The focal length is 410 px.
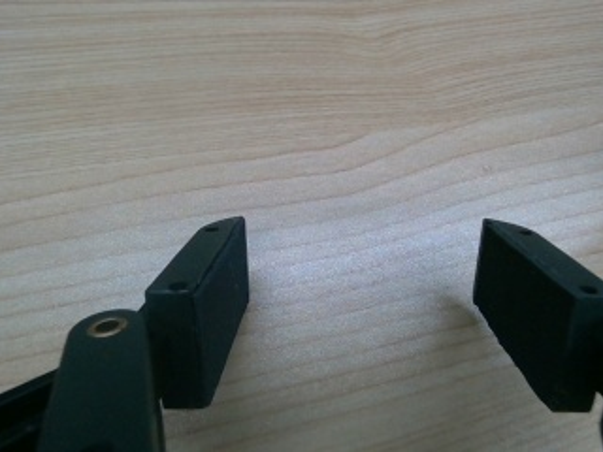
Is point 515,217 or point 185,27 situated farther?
point 185,27

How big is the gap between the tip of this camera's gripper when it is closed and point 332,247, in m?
0.008

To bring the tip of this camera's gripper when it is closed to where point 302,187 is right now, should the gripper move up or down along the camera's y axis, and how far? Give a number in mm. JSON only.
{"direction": "up", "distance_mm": 18}

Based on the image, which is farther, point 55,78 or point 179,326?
point 55,78

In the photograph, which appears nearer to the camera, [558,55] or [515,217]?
[515,217]

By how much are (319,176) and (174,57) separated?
0.07 metres

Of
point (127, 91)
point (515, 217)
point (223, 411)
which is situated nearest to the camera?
point (223, 411)

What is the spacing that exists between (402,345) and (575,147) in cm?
9.4

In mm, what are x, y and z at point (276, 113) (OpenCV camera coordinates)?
(-8, -38, 138)

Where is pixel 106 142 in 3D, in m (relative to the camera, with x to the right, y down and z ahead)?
(-0.062, -0.027, 0.132)

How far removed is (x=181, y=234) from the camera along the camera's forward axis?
0.381 ft

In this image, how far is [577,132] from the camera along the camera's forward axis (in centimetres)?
13.6

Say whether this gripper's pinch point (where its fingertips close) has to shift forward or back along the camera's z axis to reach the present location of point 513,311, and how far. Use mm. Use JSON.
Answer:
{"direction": "back", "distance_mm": 34}

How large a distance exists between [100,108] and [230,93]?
43mm

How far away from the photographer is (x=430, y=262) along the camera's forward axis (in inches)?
4.42

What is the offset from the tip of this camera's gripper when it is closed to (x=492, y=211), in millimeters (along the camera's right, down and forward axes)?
(41, -11, 9)

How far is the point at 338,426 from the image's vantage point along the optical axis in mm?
93

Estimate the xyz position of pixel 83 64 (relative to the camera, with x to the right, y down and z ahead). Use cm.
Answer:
(-7.7, -5.8, 14.8)

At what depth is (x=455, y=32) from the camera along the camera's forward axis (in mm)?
161

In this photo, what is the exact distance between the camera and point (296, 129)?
135mm

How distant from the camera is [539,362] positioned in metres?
0.07

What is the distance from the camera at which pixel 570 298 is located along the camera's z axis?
0.06 meters

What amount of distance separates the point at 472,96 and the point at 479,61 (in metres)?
0.02

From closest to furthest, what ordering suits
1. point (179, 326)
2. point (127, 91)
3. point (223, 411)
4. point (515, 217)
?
1. point (179, 326)
2. point (223, 411)
3. point (515, 217)
4. point (127, 91)

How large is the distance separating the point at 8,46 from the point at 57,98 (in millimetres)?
35

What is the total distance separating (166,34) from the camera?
15.7 cm

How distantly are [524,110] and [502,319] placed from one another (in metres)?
0.09
